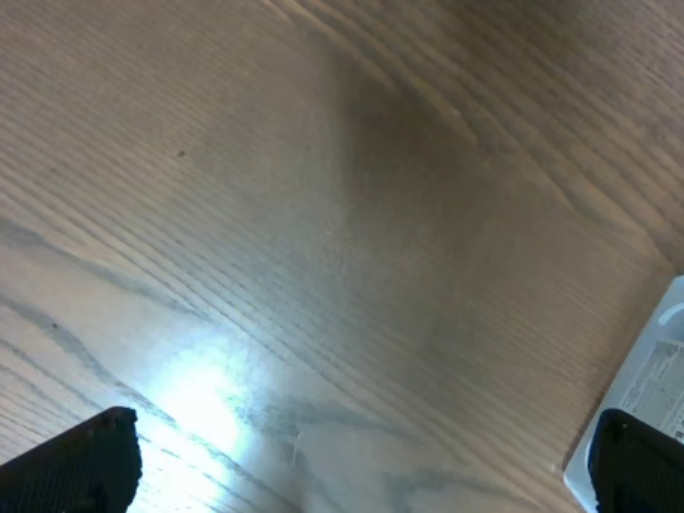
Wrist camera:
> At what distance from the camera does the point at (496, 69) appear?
12.0 inches.
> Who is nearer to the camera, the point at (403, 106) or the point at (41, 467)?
The point at (41, 467).
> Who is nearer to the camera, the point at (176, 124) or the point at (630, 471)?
The point at (630, 471).
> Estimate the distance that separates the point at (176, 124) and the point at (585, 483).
13.4 inches.
